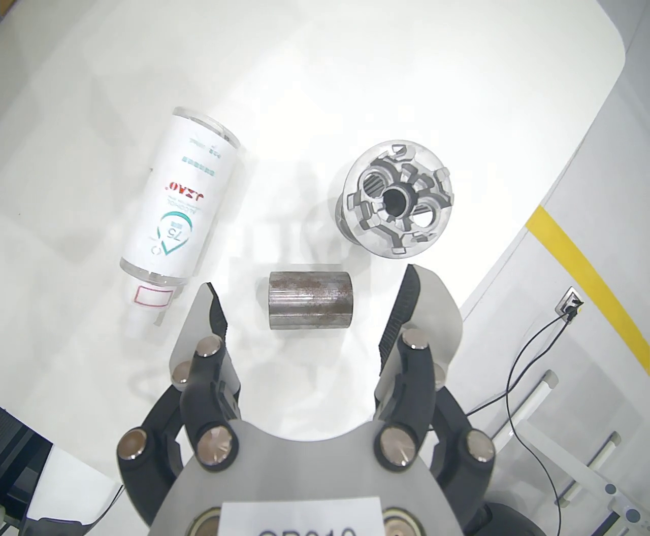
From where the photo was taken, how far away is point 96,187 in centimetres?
15.7

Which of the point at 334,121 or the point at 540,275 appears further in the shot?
the point at 540,275

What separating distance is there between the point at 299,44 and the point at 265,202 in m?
0.11

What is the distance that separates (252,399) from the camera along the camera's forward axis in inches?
7.54

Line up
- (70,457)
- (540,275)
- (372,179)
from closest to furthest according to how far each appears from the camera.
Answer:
(372,179), (70,457), (540,275)

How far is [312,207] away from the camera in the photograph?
0.566 ft

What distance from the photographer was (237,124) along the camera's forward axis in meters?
0.16

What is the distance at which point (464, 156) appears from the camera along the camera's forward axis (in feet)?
0.58

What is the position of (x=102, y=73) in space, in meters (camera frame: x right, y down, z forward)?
(-0.140, -0.130, 0.146)

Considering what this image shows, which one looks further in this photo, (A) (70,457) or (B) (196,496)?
(A) (70,457)

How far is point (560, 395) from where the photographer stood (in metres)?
0.93

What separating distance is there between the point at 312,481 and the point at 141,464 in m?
0.05

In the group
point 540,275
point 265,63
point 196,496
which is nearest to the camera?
point 196,496

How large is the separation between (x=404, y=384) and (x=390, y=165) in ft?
0.33

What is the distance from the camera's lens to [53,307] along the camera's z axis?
0.545 feet

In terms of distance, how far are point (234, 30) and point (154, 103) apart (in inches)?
2.83

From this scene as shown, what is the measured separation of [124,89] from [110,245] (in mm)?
105

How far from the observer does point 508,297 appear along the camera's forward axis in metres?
0.85

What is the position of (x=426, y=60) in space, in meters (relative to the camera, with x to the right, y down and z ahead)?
(0.079, -0.150, 0.162)

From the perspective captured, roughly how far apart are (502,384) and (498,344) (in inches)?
6.49

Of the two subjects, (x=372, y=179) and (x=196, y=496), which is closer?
(x=196, y=496)

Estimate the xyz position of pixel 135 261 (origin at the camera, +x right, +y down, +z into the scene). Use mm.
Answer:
(-96, -5, 129)

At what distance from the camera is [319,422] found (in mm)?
200
